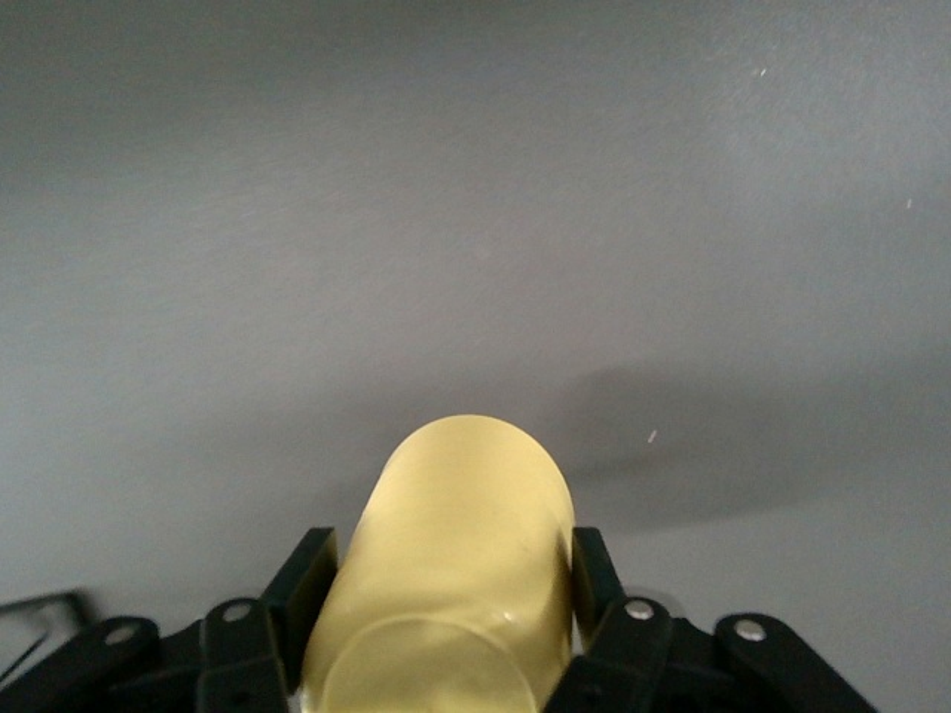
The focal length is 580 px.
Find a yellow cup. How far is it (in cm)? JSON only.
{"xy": [448, 609], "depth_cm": 11.5}
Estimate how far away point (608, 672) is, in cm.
8.7
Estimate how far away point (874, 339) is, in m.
0.248
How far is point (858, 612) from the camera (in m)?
0.277
